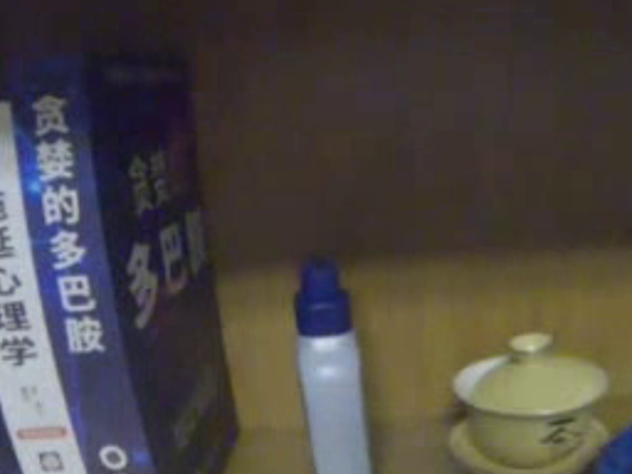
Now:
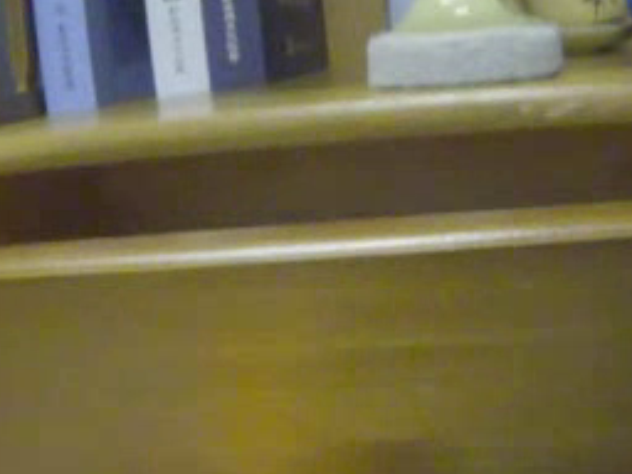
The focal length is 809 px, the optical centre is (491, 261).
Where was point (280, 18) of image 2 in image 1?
[184, 460]
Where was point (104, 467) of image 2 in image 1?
out of view
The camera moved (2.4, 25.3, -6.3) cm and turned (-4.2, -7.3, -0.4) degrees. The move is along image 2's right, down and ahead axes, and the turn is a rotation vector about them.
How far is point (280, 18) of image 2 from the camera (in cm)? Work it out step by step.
In image 1: (184, 460)
Lens distortion: too large to triangulate
Estimated depth: about 45.6 cm
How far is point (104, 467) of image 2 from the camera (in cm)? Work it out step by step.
In image 1: out of view, so can't triangulate
Estimated depth: about 14.0 cm
